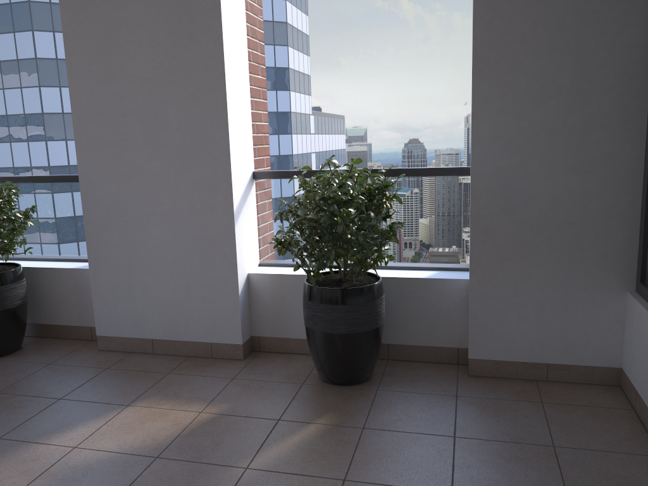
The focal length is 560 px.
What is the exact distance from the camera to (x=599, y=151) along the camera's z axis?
2.67 metres

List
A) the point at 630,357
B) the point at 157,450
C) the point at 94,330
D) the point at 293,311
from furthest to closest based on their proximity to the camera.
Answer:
the point at 94,330, the point at 293,311, the point at 630,357, the point at 157,450

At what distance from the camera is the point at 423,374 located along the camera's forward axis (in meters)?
3.07

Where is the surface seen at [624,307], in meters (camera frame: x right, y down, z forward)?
(1.48, 0.32, 2.77)

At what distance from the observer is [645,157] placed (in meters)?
2.62

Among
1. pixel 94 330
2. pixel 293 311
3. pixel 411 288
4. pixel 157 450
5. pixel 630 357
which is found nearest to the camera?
pixel 157 450

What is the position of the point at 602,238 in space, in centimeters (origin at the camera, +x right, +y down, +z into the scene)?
(136, -2, 274)

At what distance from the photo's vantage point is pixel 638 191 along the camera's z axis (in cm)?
266

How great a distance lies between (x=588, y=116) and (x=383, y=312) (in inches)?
54.3

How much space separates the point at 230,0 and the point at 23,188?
2.03m

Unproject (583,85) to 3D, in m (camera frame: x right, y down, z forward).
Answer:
(1.22, -0.74, 2.63)

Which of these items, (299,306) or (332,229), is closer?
(332,229)

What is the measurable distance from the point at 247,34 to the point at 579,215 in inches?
83.8

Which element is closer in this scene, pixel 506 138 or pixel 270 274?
pixel 506 138

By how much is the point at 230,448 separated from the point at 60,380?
1324mm

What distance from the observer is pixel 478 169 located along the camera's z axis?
2.82 metres

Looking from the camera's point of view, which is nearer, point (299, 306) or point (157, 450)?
point (157, 450)

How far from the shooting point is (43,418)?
2713mm

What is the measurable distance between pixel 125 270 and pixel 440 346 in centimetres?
194

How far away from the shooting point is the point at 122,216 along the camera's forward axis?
11.1ft

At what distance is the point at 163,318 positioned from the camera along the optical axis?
344 centimetres

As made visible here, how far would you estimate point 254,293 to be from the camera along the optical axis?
3.42 metres

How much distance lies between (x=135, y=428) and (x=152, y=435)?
0.12 metres
